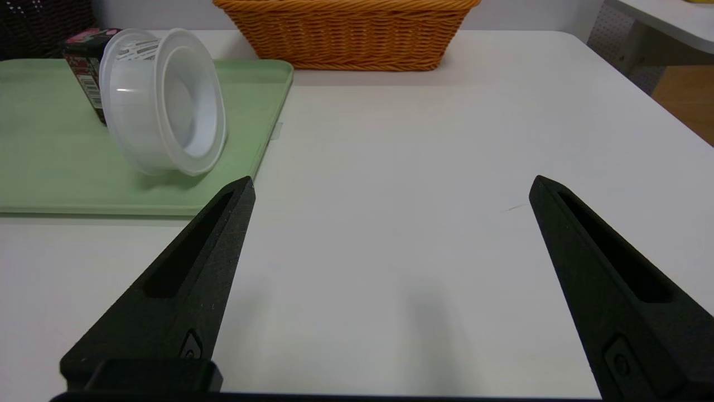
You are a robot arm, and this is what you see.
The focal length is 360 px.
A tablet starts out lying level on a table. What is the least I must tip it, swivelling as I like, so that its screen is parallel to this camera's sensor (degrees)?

48

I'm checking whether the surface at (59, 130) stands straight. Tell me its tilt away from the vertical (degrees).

90

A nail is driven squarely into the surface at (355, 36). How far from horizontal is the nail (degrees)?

24

